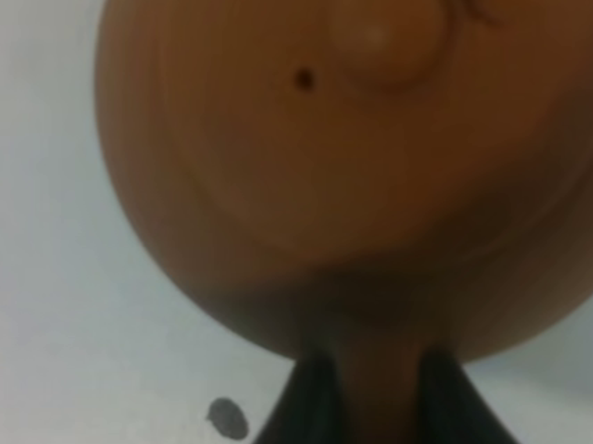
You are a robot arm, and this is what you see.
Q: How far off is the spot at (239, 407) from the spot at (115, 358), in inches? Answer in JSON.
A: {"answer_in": 1.1}
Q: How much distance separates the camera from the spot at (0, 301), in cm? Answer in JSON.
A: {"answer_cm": 17.7}
